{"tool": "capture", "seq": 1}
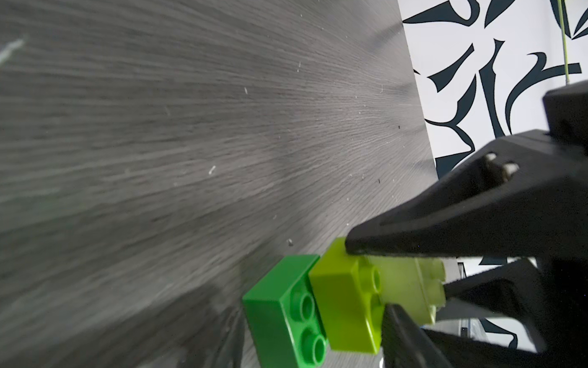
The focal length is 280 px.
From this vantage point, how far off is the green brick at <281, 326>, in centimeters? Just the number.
9.8
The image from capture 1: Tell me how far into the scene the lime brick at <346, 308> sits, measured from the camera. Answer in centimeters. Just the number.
10.3
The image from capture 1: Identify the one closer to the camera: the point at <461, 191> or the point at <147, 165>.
point at <147, 165>
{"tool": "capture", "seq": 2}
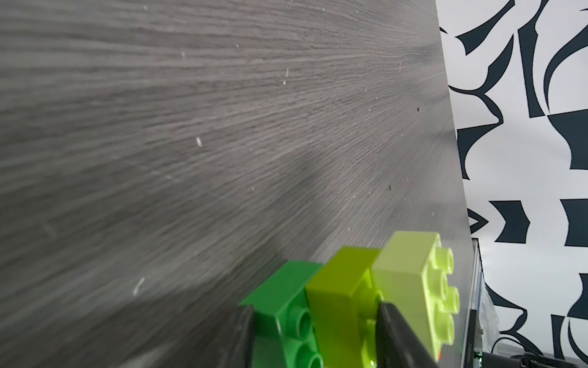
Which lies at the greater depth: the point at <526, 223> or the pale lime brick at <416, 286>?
point at <526, 223>
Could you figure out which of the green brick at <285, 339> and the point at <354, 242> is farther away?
point at <354, 242>
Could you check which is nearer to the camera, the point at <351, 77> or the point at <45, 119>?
point at <45, 119>
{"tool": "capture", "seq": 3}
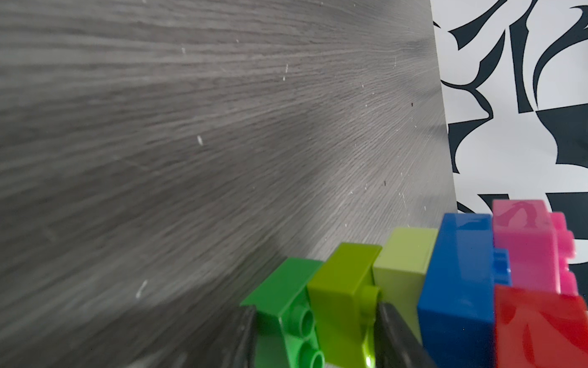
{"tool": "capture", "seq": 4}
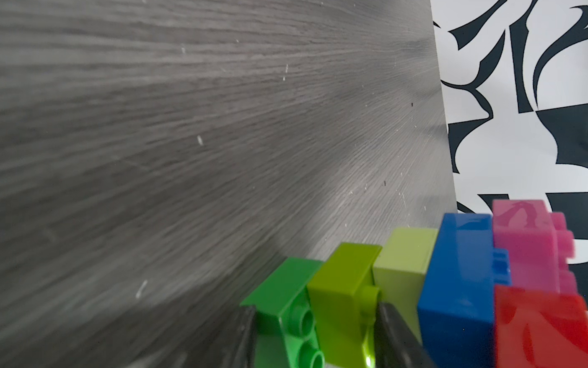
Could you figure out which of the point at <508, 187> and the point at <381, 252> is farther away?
point at <508, 187>
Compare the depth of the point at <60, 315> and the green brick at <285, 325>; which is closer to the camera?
point at <60, 315>
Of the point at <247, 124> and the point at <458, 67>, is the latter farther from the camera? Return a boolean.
true
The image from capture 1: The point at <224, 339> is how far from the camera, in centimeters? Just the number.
8.4
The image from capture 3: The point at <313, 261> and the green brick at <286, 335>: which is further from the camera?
point at <313, 261>
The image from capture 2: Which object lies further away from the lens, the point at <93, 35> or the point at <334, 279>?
point at <334, 279>
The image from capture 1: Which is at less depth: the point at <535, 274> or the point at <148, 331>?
point at <148, 331>
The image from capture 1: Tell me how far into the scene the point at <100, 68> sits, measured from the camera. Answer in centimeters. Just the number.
7.7
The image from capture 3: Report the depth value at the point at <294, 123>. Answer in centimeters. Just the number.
11.4
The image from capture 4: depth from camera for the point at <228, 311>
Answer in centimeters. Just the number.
8.6
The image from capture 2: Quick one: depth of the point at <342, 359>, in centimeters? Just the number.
9.2
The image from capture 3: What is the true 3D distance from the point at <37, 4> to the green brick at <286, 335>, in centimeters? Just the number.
8.7
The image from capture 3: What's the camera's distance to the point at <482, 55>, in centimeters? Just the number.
52.6
